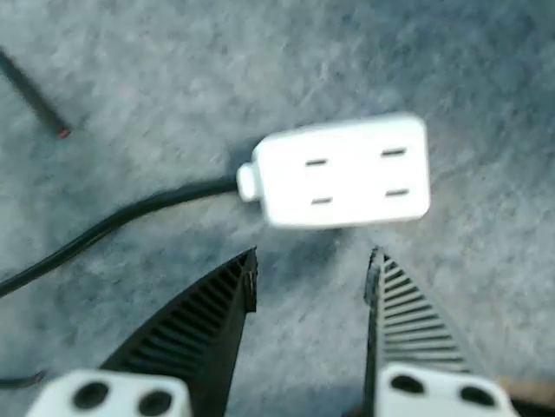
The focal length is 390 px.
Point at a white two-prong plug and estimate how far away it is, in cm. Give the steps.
Pixel: (348, 173)
Edge pixels: (239, 183), (427, 164)
Size in the image = sqrt((427 - 239)^2 + (183 - 164)^2) = 189 px
True size: about 6.9 cm
Distance = focal length * true size / size in the image = 390 * 6.9 / 189 = 14.2 cm
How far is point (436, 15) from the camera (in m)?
0.127
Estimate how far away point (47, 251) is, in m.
0.201
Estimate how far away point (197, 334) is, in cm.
9.5
